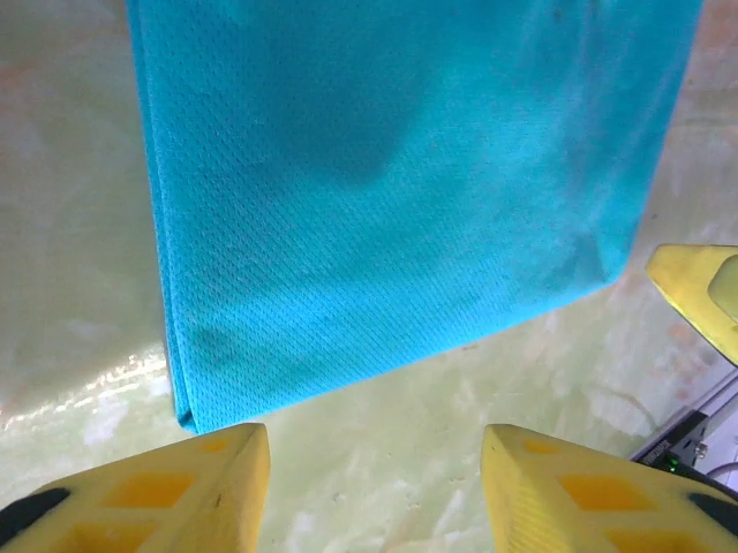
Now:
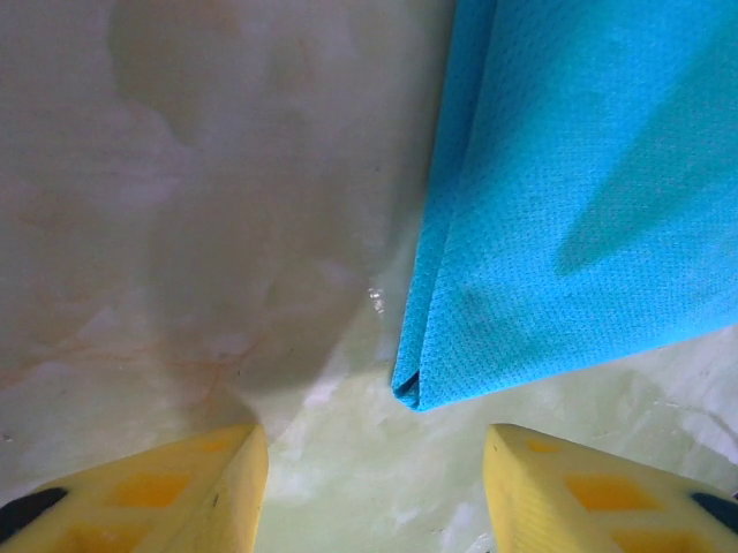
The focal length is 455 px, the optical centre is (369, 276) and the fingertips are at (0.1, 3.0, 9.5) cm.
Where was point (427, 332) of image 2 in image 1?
[183, 367]
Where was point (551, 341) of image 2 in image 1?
[322, 359]
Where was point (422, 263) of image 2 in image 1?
[166, 311]
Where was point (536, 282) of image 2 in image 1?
[285, 312]
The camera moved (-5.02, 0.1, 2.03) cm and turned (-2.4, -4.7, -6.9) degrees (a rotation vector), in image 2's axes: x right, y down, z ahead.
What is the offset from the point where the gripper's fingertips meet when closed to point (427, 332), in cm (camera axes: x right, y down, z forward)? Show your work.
Match in image 1: (183, 367)
Lens distortion: small
Corrected for the turn = (183, 367) rotated by (2.4, 4.7, 6.9) degrees = (218, 325)
Disparity in x = 218 - 427 = -209 px
Pixels from centre = 218 - 369 = -151 px
Depth = (focal length · move right - pixels from centre · move ahead) / disparity = (455 · (-5.02) - (-151) · 2.03) / (-209) = (-2284.1 - (-306.53)) / (-209) = -1977.57 / (-209) = 9.5 cm
Right of the camera = (x - centre x) · depth / focal length = (427 - 369) · 9.5 / 455 = 1.2 cm
Down from the camera = (y - centre y) · depth / focal length = (332 - 276) · 9.5 / 455 = 1.2 cm
From the fingertips = (right, down, depth) - fingertips = (1.2, 1.2, 9.5) - (0.1, 3.0, 9.5) = (1.1, -1.8, 0.0) cm
If I closed now, would that point be between the fingertips? maybe
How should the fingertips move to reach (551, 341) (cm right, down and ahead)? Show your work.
Match in image 1: (322, 359)
Lens distortion: small
Corrected for the turn = (322, 359) rotated by (2.4, 4.7, 6.9) degrees = (351, 335)
Disparity in x = 351 - 551 = -200 px
Pixels from centre = 351 - 369 = -18 px
Depth = (focal length · move right - pixels from centre · move ahead) / disparity = (455 · (-5.02) - (-18) · 2.03) / (-200) = (-2284.1 - (-36.54)) / (-200) = -2247.56 / (-200) = 11.2 cm
Right of the camera = (x - centre x) · depth / focal length = (551 - 369) · 11.2 / 455 = 4.5 cm
Down from the camera = (y - centre y) · depth / focal length = (341 - 276) · 11.2 / 455 = 1.6 cm
From the fingertips = (right, down, depth) - fingertips = (4.5, 1.6, 11.2) - (0.1, 3.0, 9.5) = (4.4, -1.4, 1.7) cm
If I closed now, would that point be between the fingertips? no
